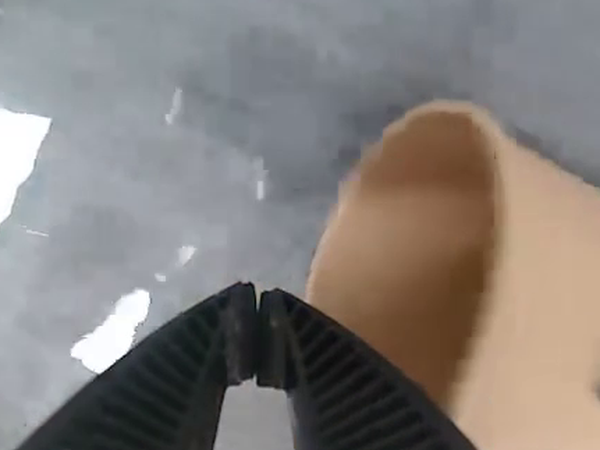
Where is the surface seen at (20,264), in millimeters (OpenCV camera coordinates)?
(-76, 10, 172)

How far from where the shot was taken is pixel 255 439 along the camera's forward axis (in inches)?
7.75

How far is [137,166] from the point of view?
161 millimetres

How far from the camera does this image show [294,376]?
10.8 centimetres

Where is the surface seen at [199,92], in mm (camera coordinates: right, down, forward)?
(-25, -32, 153)

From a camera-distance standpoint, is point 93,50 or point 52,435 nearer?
point 52,435

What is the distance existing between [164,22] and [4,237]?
0.237ft

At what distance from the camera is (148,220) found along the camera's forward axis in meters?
0.167

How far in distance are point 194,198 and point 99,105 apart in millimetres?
33

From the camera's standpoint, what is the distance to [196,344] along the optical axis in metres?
0.112

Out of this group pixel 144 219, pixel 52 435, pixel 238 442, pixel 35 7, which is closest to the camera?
pixel 52 435

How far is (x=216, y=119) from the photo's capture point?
15.6 cm

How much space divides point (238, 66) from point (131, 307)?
0.074 meters

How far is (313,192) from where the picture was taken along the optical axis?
0.164 m

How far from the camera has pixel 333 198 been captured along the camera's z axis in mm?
165

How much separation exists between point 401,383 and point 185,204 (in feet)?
0.277

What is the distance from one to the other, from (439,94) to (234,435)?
119 mm

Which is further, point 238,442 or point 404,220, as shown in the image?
point 238,442

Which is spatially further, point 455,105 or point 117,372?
point 455,105

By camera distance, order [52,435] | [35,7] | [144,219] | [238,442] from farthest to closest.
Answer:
[238,442]
[144,219]
[35,7]
[52,435]

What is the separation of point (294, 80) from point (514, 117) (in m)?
0.056

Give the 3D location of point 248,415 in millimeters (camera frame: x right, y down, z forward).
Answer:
(-16, 58, 193)

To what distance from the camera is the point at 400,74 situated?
0.151 metres
